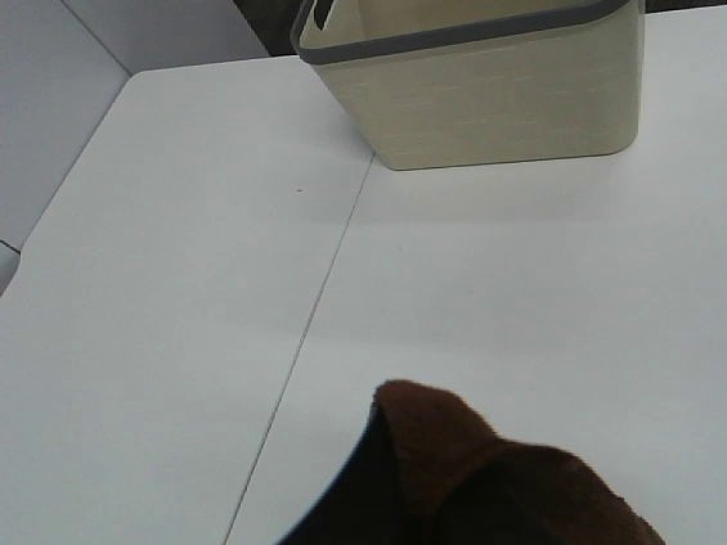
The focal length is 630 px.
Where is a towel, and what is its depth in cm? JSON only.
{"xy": [515, 527], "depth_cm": 7.6}
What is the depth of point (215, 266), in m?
0.85
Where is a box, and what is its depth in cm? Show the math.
Location: (489, 91)
Endpoints: (326, 85), (640, 85)
Size in the image = 640 - 326 = 314 px
Real size ~ 32.7 cm
Distance from the camera = focal length * real size / size in the image = 630 * 32.7 / 314 = 65.6 cm
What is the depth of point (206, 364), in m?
0.77
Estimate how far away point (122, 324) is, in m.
0.86
